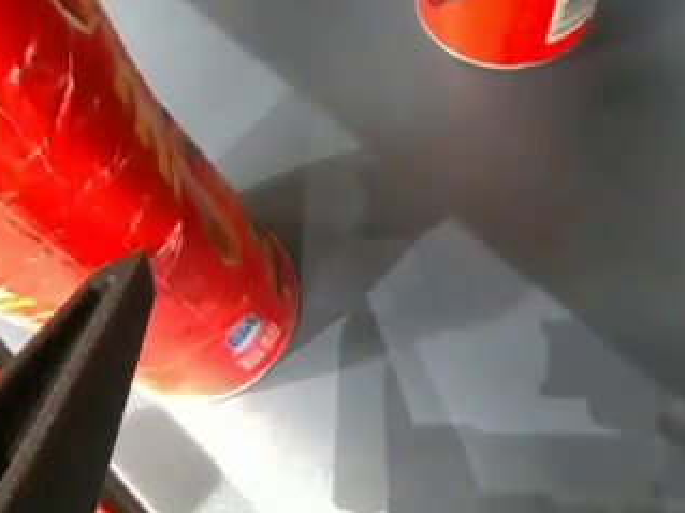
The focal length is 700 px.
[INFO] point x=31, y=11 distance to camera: 4 inches.
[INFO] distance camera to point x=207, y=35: 12 inches.
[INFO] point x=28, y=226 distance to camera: 5 inches.
